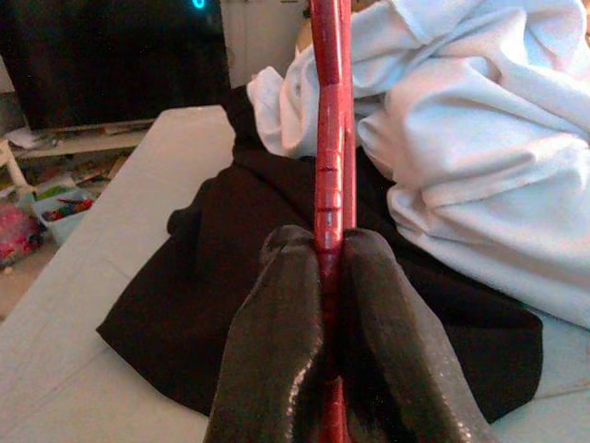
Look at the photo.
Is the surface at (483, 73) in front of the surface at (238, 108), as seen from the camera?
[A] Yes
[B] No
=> A
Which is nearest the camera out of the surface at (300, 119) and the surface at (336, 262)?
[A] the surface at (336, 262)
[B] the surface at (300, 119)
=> A
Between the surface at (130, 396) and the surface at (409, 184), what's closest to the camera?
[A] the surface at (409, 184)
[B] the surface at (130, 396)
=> B
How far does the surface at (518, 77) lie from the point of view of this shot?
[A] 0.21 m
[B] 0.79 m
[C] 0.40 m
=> A
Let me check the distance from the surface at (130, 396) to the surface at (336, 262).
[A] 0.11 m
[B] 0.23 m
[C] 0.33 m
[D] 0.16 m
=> D
